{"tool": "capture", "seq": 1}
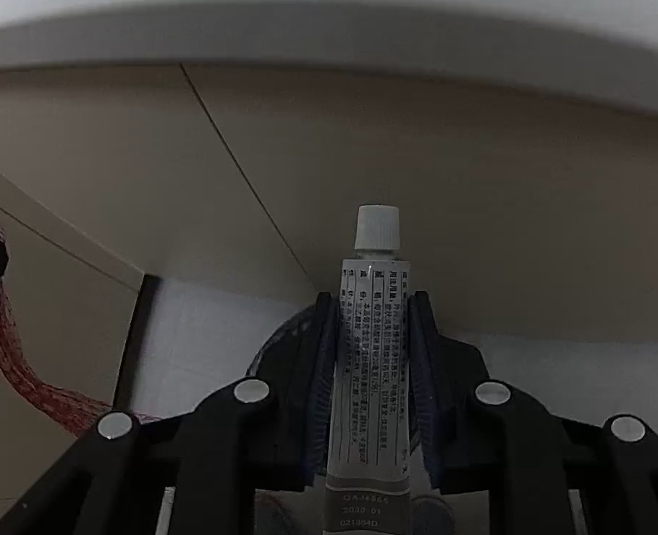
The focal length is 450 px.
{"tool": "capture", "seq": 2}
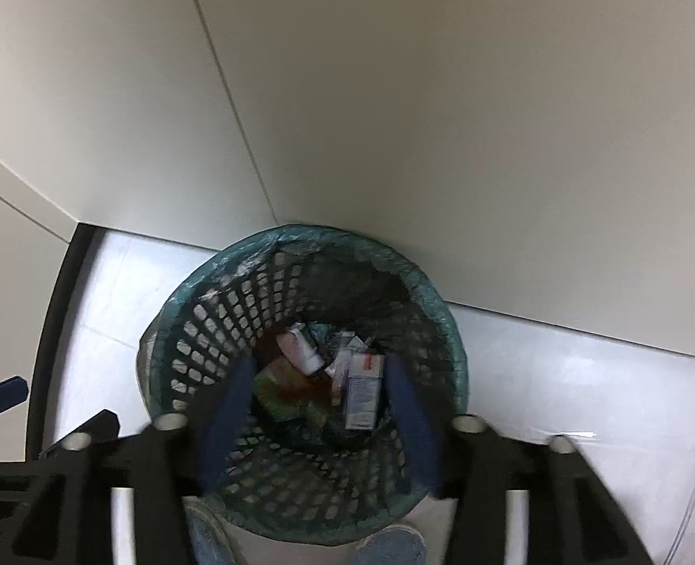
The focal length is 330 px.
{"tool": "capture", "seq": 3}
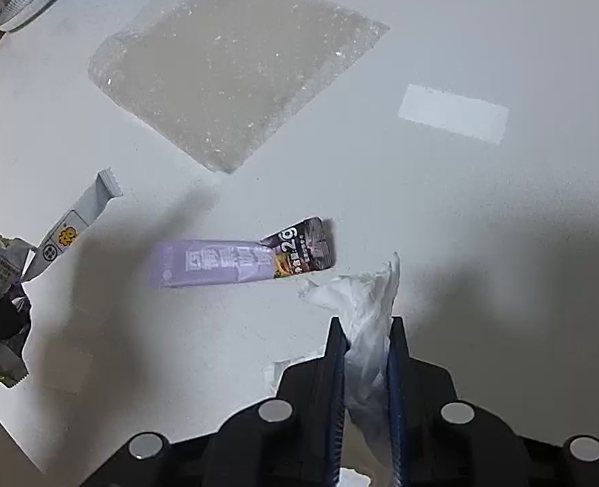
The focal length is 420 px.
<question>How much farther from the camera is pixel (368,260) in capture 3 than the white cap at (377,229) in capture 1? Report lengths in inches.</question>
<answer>3.3 in.</answer>
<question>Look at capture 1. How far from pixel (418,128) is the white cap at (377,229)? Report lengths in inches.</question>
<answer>4.9 in.</answer>
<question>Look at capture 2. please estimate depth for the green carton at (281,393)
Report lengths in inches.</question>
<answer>17.8 in.</answer>
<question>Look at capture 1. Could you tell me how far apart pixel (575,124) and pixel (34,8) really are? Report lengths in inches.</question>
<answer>11.7 in.</answer>
